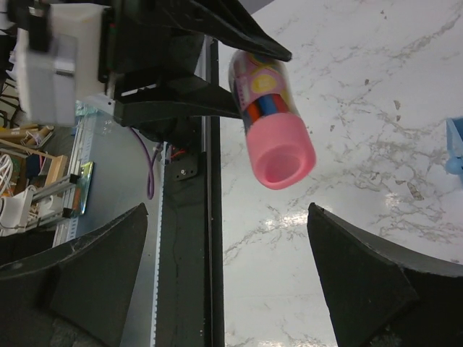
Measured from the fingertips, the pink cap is 55 millimeters away.
